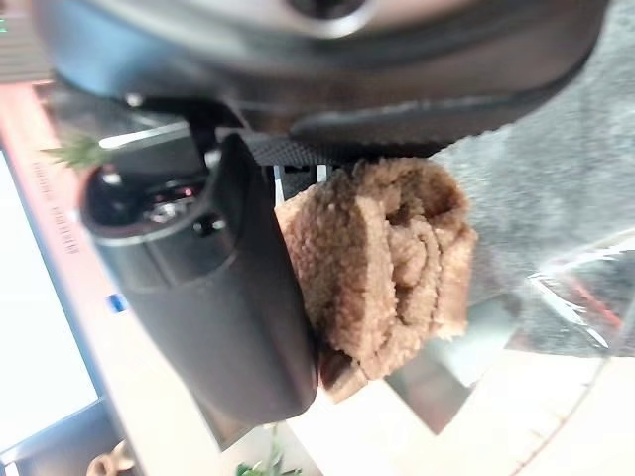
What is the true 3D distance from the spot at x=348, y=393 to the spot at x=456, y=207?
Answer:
Roughly 0.059 metres.
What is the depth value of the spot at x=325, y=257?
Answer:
Roughly 0.082 metres.
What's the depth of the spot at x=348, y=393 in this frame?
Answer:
Roughly 0.082 metres.
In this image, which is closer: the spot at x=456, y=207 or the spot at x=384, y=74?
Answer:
The spot at x=384, y=74.
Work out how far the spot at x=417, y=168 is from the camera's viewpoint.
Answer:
Roughly 0.078 metres.
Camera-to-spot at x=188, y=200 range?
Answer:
Roughly 0.054 metres.
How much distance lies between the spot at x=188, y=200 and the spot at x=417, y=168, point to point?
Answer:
Roughly 0.056 metres.
